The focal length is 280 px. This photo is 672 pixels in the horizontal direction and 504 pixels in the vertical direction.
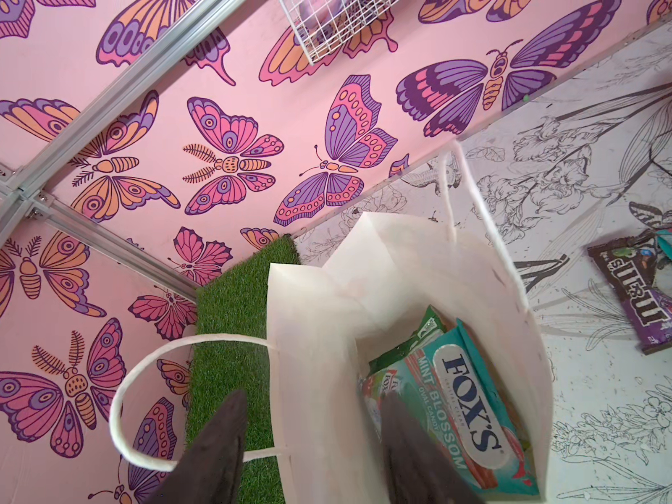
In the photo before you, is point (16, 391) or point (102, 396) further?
point (102, 396)

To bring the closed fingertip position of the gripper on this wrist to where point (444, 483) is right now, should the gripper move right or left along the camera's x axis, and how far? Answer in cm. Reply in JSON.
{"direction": "right", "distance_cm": 3.1}

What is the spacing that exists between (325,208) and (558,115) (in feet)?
1.464

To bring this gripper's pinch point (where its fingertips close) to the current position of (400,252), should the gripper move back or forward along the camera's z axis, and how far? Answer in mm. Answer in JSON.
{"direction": "forward", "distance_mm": 136}

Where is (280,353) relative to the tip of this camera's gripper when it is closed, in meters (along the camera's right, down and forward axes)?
(-0.035, 0.022, 0.115)

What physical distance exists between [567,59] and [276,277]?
0.669 metres

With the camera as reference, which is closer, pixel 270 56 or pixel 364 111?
pixel 270 56

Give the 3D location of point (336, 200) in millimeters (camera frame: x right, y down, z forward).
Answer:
(-2, -111, 643)

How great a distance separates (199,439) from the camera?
2.64 inches

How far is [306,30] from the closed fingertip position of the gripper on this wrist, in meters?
0.312

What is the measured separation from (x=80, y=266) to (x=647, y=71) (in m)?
1.012

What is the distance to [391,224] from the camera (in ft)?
0.718

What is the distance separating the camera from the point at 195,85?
41.9 cm

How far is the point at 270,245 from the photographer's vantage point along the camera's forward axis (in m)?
0.659

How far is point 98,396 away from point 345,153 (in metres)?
0.596

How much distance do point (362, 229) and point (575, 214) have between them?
367 millimetres

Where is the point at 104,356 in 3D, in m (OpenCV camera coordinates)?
(-0.413, 0.175, 0.476)

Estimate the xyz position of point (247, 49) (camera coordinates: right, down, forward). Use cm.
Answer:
(-13.3, -28.3, 40.7)

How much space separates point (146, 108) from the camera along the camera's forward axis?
42.3 cm

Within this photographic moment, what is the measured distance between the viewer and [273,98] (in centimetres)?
46.3

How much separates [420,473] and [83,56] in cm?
55.6

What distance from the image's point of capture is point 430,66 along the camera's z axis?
0.493 m

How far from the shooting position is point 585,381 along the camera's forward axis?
1.090 feet

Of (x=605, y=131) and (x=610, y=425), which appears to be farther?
(x=605, y=131)

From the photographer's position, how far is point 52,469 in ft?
1.177

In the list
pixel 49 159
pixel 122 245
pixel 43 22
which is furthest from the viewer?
pixel 122 245

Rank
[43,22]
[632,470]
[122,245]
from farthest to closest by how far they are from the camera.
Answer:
[122,245] > [43,22] > [632,470]
